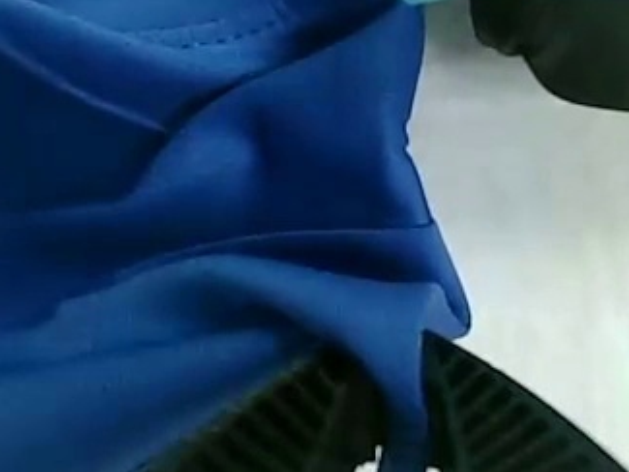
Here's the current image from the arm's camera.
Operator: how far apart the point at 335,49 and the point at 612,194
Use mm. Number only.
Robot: 63
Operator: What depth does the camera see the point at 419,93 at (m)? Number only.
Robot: 0.174
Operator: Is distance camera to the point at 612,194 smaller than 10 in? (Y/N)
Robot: Y
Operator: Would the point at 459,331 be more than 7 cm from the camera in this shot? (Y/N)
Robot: Y
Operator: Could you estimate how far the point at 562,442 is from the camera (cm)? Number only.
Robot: 10.4
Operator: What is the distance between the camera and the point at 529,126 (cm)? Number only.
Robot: 17.2
